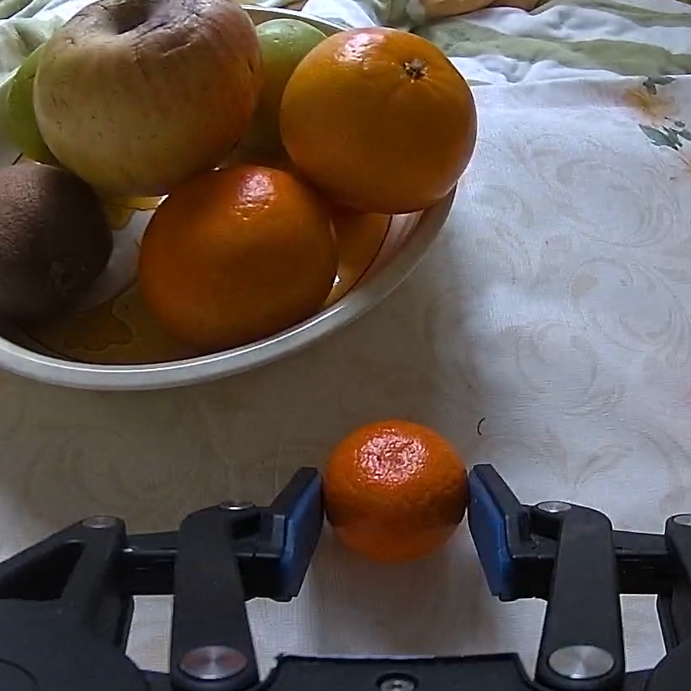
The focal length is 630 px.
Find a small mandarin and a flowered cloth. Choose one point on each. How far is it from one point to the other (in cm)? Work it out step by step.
Small mandarin: at (396, 489), depth ≈ 13.5 cm
Flowered cloth: at (565, 259), depth ≈ 22.7 cm
Offset across the image ≈ 8.9 cm
Depth offset = 22.7 - 13.5 = 9.2 cm
Straight-line distance = √(offset across the image² + depth offset²) = √(8.9² + 9.2²) = 12.8 cm
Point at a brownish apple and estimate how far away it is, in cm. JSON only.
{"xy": [147, 84], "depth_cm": 14.2}
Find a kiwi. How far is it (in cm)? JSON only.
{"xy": [32, 240], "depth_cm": 15.5}
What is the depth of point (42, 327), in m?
0.171
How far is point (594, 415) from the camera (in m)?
0.192
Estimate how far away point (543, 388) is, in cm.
19.5
